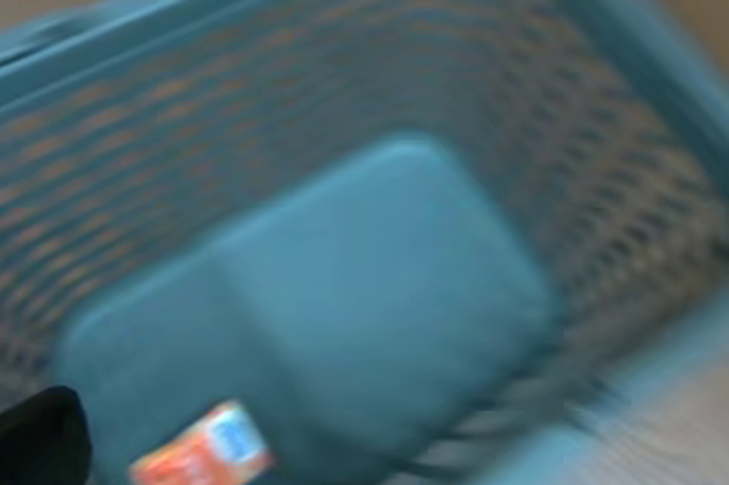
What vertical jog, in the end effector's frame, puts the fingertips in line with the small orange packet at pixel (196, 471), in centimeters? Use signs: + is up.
-31.9
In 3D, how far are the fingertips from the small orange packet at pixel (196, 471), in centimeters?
44.9
